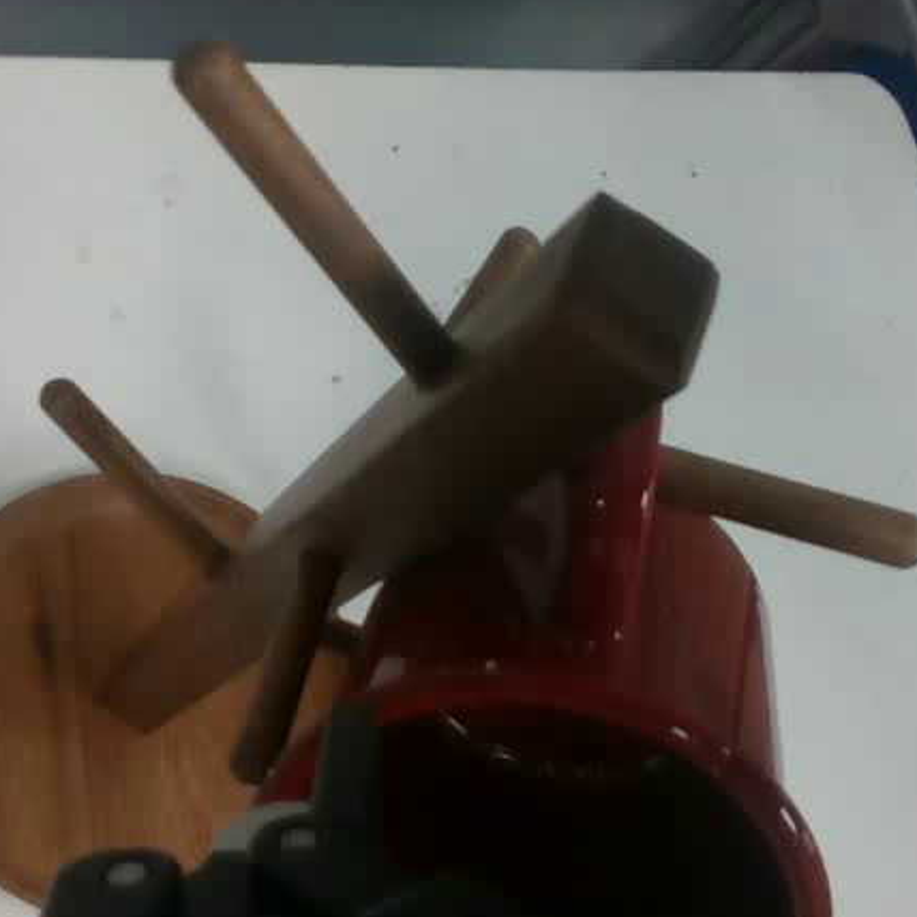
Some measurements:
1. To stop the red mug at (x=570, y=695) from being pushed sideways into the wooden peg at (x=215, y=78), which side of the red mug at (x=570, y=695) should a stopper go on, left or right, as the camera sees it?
left
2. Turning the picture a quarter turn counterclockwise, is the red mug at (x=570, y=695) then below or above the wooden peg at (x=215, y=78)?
above
